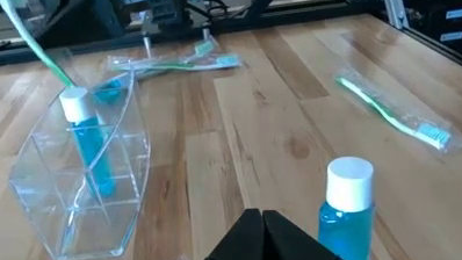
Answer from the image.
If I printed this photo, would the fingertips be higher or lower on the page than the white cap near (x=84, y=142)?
lower
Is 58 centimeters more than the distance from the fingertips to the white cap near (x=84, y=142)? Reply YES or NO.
YES
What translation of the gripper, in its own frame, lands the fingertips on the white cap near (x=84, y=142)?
left by 13.0 centimeters, down by 3.2 centimeters and forward by 20.9 centimeters
